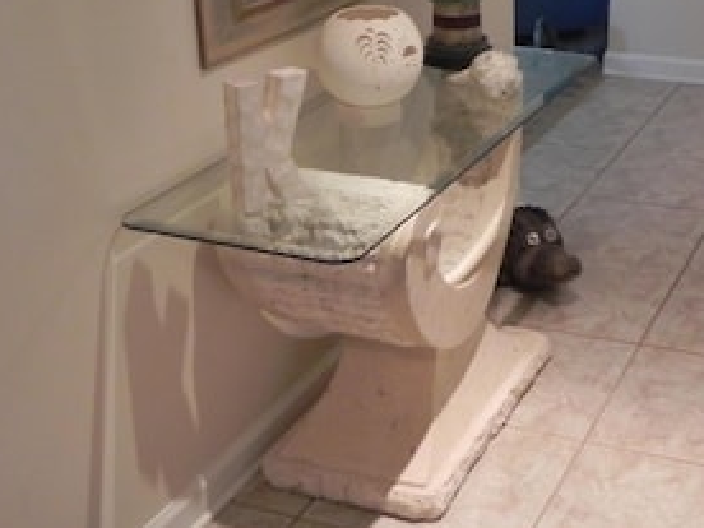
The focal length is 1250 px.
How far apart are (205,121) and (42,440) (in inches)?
23.5

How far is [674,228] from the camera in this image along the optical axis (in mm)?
3488

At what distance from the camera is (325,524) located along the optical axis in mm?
2367

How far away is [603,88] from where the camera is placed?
15.7 feet

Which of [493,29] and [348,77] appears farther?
[493,29]

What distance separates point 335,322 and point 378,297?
0.43ft

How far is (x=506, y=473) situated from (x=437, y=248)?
1.63 ft

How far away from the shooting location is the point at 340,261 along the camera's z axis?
1848mm

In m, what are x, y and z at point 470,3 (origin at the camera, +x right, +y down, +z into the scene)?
(0.25, -0.55, 2.59)

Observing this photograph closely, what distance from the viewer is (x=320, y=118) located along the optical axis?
7.92ft

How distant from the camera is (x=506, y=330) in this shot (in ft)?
9.59

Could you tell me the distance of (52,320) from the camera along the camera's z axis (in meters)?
1.92

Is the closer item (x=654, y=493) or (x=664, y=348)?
(x=654, y=493)

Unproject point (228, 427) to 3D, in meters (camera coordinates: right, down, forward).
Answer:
(-0.23, 0.30, 2.44)

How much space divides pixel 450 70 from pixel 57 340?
1070mm

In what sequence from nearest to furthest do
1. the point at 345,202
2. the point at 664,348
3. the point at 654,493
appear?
the point at 345,202, the point at 654,493, the point at 664,348

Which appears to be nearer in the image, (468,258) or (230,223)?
(230,223)

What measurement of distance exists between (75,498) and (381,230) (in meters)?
0.64

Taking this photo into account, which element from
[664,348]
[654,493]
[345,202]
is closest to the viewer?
[345,202]

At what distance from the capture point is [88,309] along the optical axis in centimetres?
200

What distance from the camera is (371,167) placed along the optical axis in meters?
2.20

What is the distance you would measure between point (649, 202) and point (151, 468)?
6.41 ft

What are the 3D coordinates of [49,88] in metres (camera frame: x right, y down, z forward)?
(-0.43, -0.25, 1.84)
